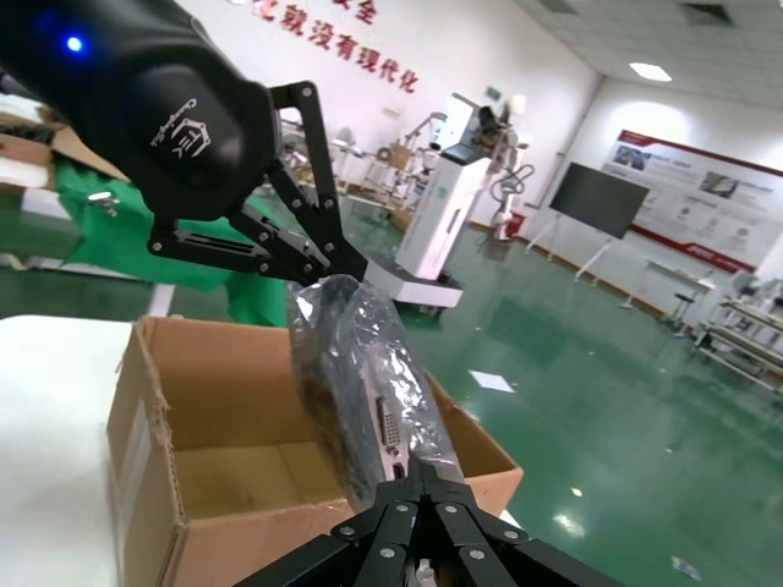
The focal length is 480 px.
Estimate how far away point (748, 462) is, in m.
3.18
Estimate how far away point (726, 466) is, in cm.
300.4
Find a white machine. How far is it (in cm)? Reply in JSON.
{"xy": [414, 278], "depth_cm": 324.3}
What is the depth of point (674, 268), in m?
6.30
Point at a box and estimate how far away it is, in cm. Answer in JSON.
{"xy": [226, 486], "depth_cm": 51.5}
